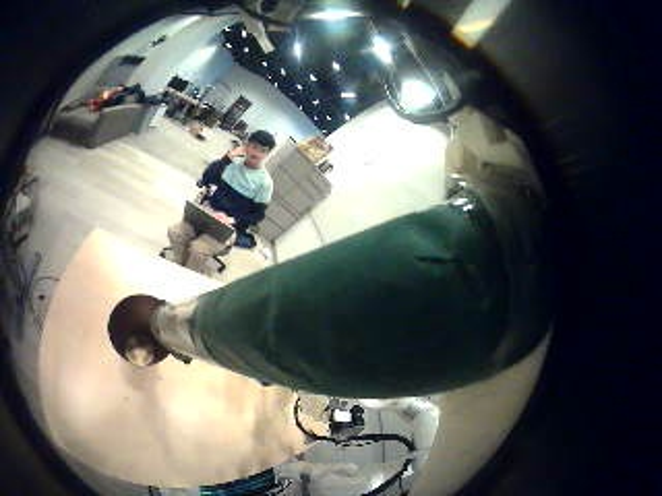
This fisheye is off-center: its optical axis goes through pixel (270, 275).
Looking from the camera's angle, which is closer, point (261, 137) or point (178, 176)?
point (261, 137)

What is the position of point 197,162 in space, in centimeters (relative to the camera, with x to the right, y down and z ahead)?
(-146.7, -219.6, 238.4)

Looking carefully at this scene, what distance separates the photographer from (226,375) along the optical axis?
460 millimetres

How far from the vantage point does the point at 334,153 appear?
2.01 m

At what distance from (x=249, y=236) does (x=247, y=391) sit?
2.02m

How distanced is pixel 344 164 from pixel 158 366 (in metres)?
2.95

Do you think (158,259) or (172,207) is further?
(172,207)

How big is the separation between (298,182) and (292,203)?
12.67 inches

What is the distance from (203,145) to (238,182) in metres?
3.56

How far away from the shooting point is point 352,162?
1.83 metres

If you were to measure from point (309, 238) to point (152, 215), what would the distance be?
1.87m

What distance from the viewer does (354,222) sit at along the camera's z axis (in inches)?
60.42

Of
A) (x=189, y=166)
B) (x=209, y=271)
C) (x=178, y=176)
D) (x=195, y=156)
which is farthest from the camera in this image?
(x=195, y=156)

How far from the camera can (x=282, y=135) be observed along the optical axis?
3362mm

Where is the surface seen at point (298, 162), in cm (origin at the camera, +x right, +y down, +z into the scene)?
(31.7, -139.8, 163.3)

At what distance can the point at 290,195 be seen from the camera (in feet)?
6.57

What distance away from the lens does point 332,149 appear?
1.57 m

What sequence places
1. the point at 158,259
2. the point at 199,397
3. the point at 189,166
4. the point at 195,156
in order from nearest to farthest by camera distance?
1. the point at 199,397
2. the point at 158,259
3. the point at 189,166
4. the point at 195,156

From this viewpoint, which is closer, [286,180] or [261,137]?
[261,137]

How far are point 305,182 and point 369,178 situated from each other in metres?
0.84

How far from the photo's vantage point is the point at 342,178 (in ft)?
6.25

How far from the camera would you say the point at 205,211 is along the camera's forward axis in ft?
2.36

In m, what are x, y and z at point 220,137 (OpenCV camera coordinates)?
(-1.754, -4.579, 3.863)
